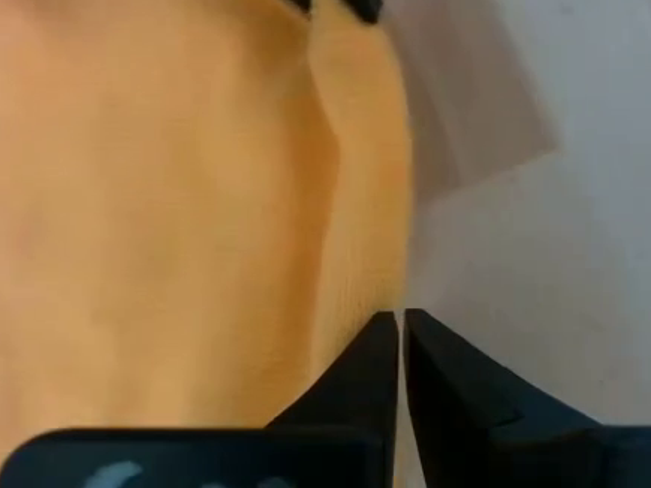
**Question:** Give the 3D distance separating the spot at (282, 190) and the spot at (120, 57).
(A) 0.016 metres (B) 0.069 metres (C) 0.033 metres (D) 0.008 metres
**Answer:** B

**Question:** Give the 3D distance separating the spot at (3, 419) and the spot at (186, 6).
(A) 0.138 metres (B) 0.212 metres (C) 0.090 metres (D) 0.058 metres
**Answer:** A

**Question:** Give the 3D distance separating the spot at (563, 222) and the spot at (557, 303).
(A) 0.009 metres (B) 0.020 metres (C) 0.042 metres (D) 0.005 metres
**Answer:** B

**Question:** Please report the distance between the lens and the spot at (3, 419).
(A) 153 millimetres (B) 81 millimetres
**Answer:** A

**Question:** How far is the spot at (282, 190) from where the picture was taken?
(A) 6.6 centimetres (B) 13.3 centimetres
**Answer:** B

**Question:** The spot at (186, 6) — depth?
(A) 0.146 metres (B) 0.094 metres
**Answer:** A

